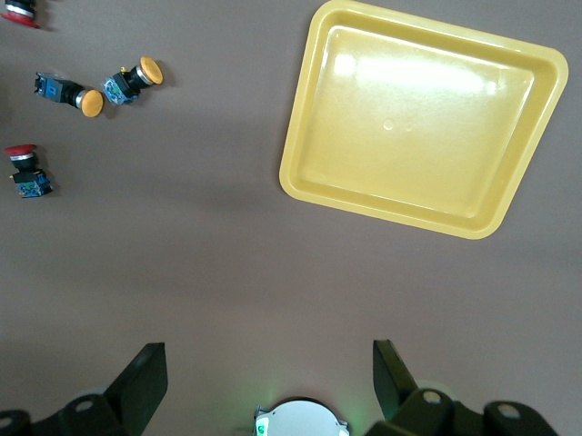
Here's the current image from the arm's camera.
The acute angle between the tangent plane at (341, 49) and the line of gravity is 89 degrees.
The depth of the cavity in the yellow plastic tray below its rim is 2.7 cm.
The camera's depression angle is 70 degrees.
